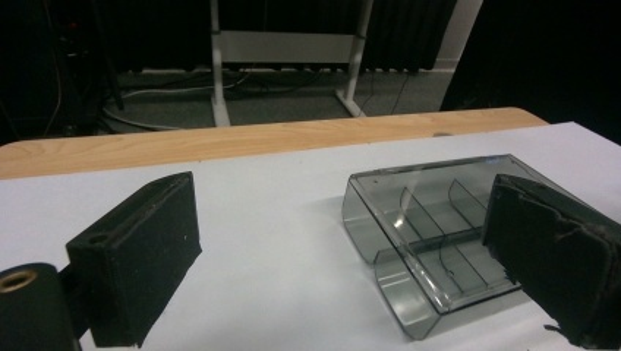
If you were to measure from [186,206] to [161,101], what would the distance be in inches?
71.36

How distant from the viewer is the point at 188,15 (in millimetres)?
1815

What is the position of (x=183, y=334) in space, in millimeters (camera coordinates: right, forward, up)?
(-77, 191, -96)

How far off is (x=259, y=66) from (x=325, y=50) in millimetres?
578

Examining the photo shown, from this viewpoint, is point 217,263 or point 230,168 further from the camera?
point 230,168

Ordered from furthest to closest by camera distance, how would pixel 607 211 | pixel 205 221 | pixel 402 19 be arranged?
pixel 402 19, pixel 607 211, pixel 205 221

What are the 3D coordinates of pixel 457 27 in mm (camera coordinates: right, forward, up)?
(1133, 2434, 1152)

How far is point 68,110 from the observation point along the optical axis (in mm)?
1158

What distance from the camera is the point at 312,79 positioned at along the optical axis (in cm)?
216.8

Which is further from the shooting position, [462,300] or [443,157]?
[443,157]

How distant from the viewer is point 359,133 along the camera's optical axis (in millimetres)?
452

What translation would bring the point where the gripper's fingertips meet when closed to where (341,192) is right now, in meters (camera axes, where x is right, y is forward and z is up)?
(0.021, 0.201, -0.008)

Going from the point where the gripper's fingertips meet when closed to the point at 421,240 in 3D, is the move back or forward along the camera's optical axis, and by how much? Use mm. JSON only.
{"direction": "forward", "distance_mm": 96}

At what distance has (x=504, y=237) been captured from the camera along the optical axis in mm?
83

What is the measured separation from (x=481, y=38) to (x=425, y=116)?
970 mm

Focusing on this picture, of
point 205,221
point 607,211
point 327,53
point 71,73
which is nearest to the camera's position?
point 205,221

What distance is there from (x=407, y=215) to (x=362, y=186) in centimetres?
4.1

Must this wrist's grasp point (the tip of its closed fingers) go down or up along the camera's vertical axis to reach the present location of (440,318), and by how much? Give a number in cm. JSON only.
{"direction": "down", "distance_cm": 7.2}

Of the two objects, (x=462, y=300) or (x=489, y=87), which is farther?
(x=489, y=87)

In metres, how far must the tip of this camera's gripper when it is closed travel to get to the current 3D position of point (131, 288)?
0.069

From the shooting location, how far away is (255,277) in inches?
8.98

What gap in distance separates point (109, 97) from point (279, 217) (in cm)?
160.7

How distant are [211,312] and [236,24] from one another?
1.852m

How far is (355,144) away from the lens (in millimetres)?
427

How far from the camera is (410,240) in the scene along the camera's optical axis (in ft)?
0.680

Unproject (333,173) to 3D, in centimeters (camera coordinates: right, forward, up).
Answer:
(2.4, 33.7, 0.3)

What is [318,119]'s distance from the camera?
1.746 metres
